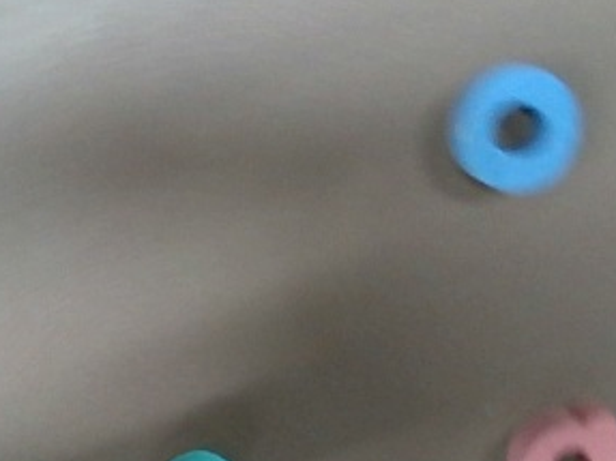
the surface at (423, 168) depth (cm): 17.7
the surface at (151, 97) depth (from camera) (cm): 16.4
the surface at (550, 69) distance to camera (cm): 17.7
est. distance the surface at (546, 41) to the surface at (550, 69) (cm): 0.6
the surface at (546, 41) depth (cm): 17.6
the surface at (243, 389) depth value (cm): 18.0
